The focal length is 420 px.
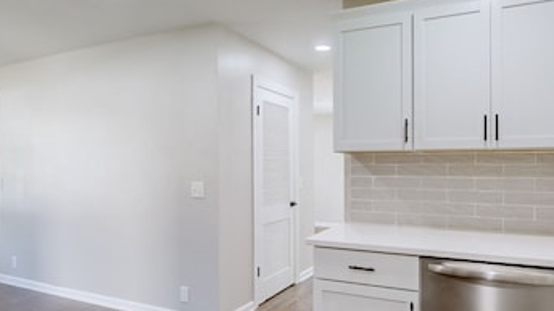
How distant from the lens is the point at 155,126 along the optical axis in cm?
371

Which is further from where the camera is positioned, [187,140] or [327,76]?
[327,76]

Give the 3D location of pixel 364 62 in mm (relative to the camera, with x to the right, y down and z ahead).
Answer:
(520, -543, 2450)

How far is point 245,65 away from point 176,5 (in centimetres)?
87

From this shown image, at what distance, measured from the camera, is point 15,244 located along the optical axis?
4.72 metres

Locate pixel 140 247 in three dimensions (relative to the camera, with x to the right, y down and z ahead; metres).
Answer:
(-1.19, 0.81, 3.76)

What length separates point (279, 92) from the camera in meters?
4.25

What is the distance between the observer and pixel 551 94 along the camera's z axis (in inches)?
78.6

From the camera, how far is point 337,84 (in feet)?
8.34

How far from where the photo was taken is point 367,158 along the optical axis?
8.96ft

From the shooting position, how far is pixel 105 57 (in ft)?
13.2

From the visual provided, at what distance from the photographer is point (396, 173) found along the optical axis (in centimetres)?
265

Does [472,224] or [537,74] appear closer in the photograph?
[537,74]

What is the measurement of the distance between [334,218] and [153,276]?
199 inches

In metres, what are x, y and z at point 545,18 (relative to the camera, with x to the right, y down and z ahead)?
(1.32, -0.67, 2.01)

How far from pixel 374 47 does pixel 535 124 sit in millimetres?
946

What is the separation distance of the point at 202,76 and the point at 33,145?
2.30 meters

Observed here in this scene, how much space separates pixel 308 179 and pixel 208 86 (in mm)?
2005

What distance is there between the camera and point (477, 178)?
2413mm

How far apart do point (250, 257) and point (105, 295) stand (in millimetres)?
1428

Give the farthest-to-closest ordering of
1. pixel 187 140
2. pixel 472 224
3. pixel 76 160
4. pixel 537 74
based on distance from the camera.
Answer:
1. pixel 76 160
2. pixel 187 140
3. pixel 472 224
4. pixel 537 74

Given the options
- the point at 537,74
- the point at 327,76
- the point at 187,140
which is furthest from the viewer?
the point at 327,76
